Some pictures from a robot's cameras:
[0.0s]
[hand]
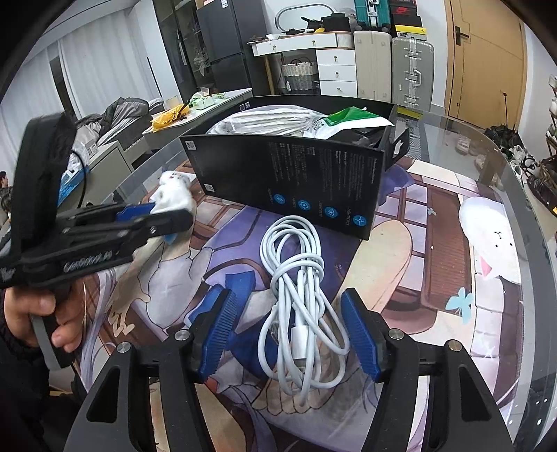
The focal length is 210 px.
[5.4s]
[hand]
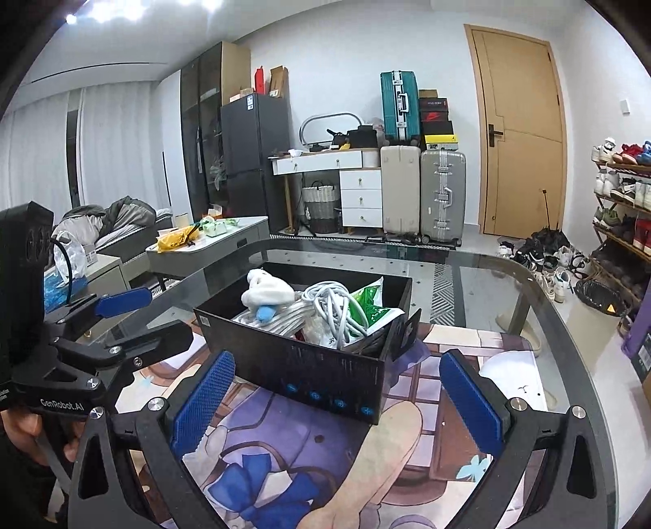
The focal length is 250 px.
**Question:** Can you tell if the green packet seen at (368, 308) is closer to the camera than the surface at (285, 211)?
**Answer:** Yes

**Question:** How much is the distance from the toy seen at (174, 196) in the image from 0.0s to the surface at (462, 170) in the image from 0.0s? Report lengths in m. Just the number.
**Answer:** 0.345

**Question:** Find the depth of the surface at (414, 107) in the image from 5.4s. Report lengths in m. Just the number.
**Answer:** 1.483

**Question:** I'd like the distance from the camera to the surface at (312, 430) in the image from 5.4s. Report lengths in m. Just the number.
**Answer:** 0.172

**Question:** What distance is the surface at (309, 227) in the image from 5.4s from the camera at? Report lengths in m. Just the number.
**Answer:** 2.354

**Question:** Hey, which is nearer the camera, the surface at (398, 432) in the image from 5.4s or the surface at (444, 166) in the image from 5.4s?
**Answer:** surface at (398, 432) in the image from 5.4s

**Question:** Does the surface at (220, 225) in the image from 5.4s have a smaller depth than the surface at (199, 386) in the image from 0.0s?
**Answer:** No

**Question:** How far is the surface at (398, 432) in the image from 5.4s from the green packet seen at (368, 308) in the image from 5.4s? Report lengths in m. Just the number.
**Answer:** 0.104

